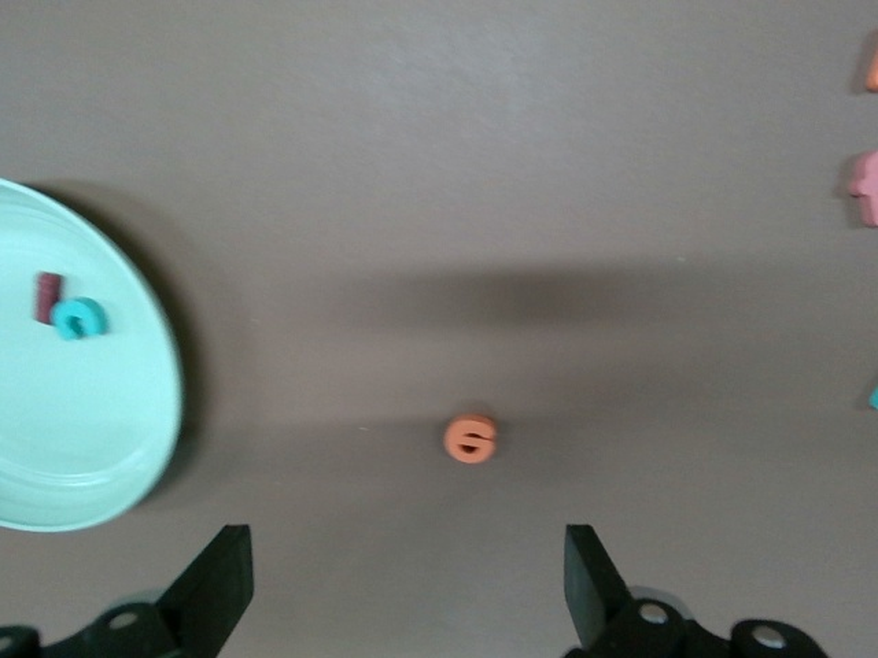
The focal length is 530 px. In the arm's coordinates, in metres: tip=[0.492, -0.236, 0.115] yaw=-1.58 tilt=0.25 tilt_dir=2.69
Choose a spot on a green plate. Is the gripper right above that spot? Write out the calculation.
Green plate: at (92, 403)
Where the gripper would land: (448, 382)
Offset right in the image ≈ -0.200 m
Offset up in the image ≈ -0.015 m
Image right, in the arm's axes = (cos(yaw), sin(yaw)) = (cos(-1.58), sin(-1.58)) = (-0.009, -1.000)
Image up, in the arm's axes = (-sin(yaw), cos(yaw)) = (1.000, -0.009)
Move = offset right * image right + offset up * image up = -0.200 * (-0.009, -1.000) + (-0.015) * (1.000, -0.009) = (-0.013, 0.200) m
New position = tip + move = (0.492, -0.236) + (-0.013, 0.200) = (0.479, -0.036) m
Length of the move = sqrt((-0.013)^2 + 0.200^2) = 0.200 m
Lined up (within 0.02 m)? 0.200 >= 0.02, so no
